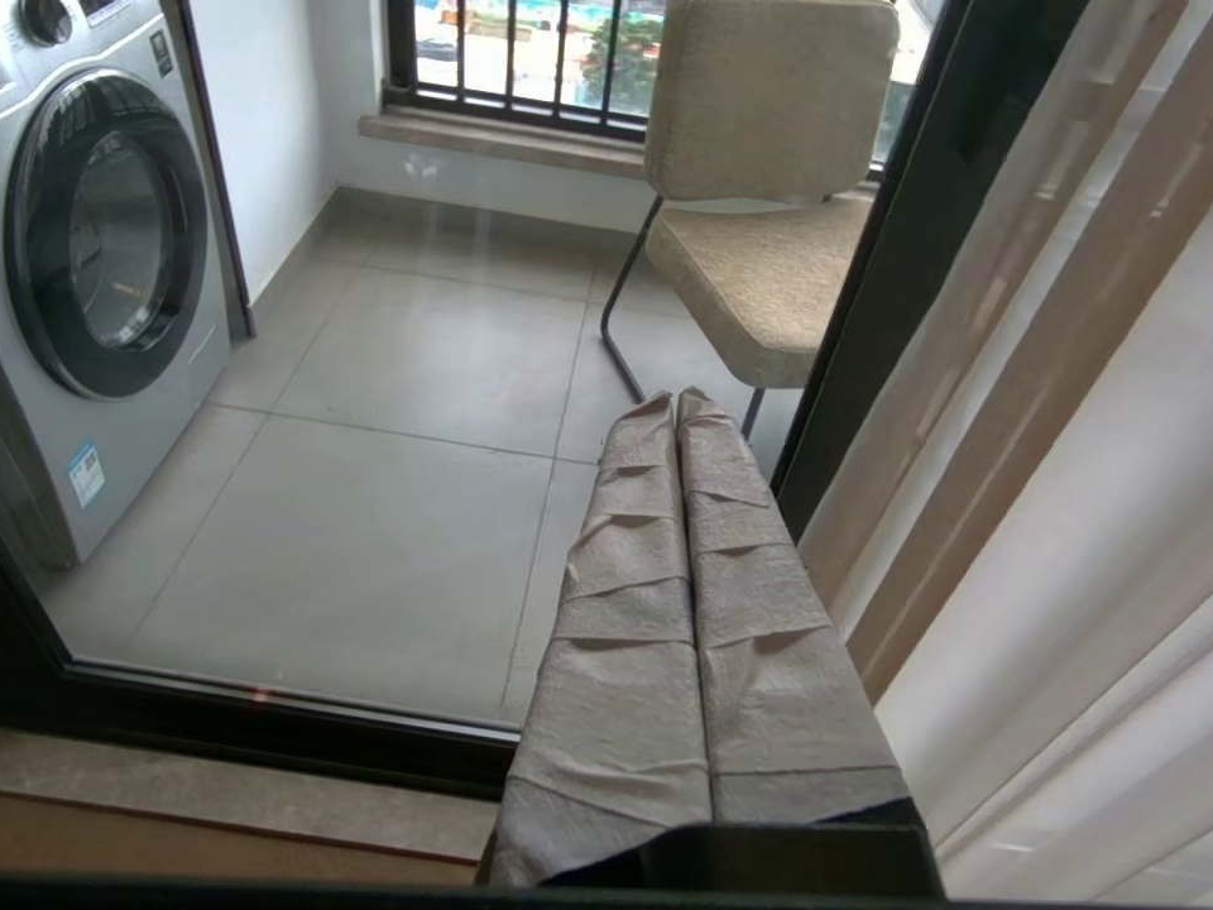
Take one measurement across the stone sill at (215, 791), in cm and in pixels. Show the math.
Actual span: about 8.0 cm
Edges: (210, 825), (220, 762)
Apparent span = sqrt((220 - 210)^2 + (825 - 762)^2) = 64 px
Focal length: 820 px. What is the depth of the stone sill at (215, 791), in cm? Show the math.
Distance from the camera = focal length * actual span / apparent span = 820 * 8.0 / 64 = 102.5 cm
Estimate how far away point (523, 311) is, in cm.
193.7
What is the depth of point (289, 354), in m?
1.743
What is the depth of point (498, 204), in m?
2.108
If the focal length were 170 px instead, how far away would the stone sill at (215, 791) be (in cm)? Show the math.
Distance from the camera = focal length * actual span / apparent span = 170 * 8.0 / 64 = 21.2 cm
